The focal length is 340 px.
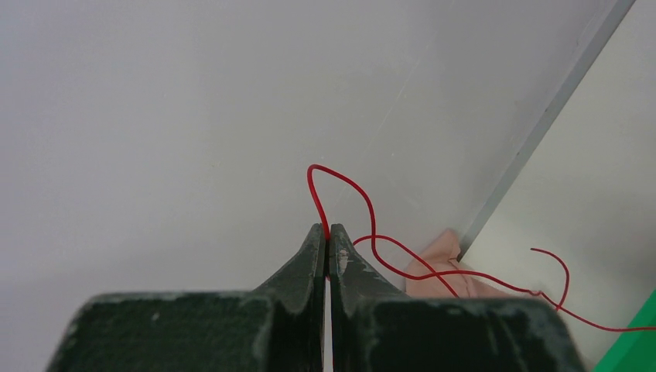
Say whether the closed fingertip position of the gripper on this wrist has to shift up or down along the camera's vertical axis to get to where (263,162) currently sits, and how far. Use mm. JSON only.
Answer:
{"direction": "up", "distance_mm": 47}

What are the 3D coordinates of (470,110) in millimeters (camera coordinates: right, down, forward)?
(194, -108, 469)

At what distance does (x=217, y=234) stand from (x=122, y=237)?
0.321ft

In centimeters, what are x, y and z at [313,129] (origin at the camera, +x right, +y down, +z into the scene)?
(-2.3, -6.8, 39.3)

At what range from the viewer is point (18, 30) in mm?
268

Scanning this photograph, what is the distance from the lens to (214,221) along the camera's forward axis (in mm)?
388

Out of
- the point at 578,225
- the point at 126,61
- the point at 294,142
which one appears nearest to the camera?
the point at 126,61

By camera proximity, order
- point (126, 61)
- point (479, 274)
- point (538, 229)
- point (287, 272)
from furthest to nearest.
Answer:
point (479, 274), point (538, 229), point (126, 61), point (287, 272)

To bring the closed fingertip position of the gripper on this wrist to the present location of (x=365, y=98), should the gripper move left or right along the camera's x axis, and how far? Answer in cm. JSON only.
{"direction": "right", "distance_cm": 4.1}

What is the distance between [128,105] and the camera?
0.315m

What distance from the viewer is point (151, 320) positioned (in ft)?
0.104

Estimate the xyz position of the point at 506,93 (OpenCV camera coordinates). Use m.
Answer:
(0.251, -0.136, 0.482)

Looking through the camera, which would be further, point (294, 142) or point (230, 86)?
point (294, 142)

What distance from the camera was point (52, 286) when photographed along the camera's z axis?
13.64 inches

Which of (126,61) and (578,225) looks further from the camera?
(578,225)

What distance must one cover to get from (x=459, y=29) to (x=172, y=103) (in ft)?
1.143

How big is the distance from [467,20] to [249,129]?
0.302m

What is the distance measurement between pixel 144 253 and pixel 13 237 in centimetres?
11.2

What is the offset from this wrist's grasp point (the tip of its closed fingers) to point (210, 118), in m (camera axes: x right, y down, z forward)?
(-0.127, -0.090, 0.198)

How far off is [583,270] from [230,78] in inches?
18.07

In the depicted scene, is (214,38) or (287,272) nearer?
(287,272)

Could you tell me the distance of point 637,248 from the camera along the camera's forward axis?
36.4 centimetres

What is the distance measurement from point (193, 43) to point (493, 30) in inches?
14.63

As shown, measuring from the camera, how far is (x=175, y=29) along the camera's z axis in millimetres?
307

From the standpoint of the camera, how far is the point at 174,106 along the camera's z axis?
330 millimetres

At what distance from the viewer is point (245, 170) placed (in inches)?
15.01

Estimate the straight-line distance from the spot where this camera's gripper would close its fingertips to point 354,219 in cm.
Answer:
31.7
